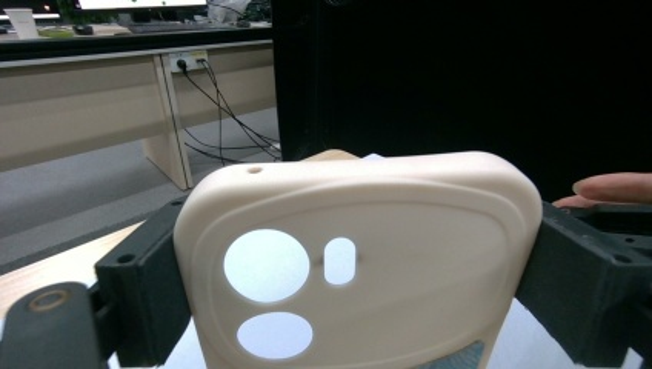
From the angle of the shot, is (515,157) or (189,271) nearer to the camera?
(189,271)

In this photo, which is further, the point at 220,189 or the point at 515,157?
the point at 515,157

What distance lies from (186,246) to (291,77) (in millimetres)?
1338

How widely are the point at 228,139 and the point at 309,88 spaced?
1011 millimetres

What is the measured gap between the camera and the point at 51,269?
0.373m

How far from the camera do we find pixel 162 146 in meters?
1.721

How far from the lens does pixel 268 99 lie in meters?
1.835

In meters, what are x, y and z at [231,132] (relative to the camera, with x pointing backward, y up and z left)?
(-2.267, 0.352, 0.637)

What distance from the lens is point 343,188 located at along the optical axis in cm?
7.0

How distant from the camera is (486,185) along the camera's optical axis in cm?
7.3

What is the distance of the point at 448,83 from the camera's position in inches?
39.39

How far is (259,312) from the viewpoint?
0.081 metres

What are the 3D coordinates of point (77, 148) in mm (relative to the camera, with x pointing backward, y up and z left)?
(-1364, 150, 1021)

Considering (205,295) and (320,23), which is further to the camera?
(320,23)

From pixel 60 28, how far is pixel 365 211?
173.5cm

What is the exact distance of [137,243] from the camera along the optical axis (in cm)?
7.0

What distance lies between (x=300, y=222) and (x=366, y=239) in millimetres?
15

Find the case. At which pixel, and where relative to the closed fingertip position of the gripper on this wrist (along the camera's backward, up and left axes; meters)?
(362, 260), offset (0.037, -0.010, 0.001)
